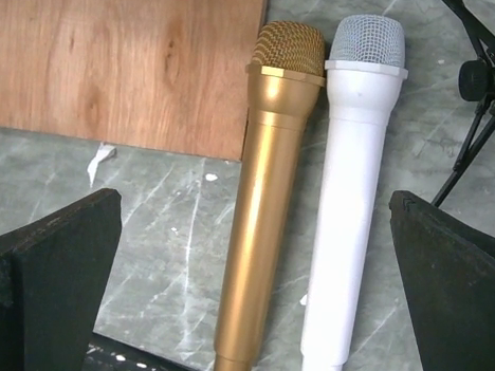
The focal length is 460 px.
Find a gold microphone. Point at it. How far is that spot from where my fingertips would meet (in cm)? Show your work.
Where the fingertips would meet: at (252, 198), depth: about 14.9 cm
Gold microphone: at (269, 196), depth: about 28.0 cm
Forward = object depth - fingertip depth = 28.0 - 14.9 = 13.1 cm
Right of the fingertips: about 0.5 cm
Down from the fingertips: about 1.5 cm
Distance = sqrt(forward^2 + right^2 + down^2) = sqrt(13.1^2 + 0.5^2 + 1.5^2) = 13.2 cm
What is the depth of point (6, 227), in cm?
34.2
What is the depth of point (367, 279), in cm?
30.7
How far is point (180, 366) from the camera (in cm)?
32.7
